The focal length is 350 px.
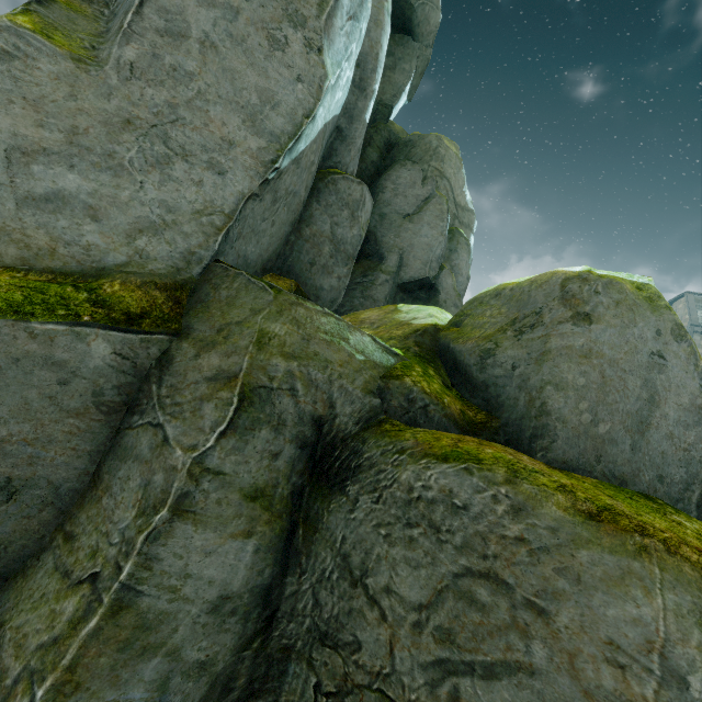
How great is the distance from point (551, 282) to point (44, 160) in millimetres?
6400

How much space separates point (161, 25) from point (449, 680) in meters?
8.00

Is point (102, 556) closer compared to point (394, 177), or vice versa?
point (102, 556)

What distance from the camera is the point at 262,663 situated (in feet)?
11.0

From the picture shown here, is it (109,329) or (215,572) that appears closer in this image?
(215,572)

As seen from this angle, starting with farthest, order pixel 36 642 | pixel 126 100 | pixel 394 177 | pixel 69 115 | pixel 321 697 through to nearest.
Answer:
1. pixel 394 177
2. pixel 126 100
3. pixel 69 115
4. pixel 321 697
5. pixel 36 642

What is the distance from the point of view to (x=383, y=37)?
8.84 meters

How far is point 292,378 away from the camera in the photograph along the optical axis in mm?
3721

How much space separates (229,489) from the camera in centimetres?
315

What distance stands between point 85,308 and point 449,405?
404 cm

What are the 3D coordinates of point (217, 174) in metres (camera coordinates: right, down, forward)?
(-1.92, -2.53, 5.05)

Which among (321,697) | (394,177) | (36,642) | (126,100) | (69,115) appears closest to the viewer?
(36,642)

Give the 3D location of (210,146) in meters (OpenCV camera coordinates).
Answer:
(-2.01, -2.92, 5.01)

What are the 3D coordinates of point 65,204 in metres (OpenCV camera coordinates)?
(-3.44, -1.76, 4.23)

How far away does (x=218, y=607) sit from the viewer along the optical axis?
303cm

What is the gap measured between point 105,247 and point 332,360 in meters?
3.19

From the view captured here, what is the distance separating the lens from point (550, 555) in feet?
8.79

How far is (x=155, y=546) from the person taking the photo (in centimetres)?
285

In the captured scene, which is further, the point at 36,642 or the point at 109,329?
the point at 109,329

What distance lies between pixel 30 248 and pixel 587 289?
659cm

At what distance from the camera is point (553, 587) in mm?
2592

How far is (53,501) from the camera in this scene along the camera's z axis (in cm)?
336

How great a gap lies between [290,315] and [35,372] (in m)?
2.45
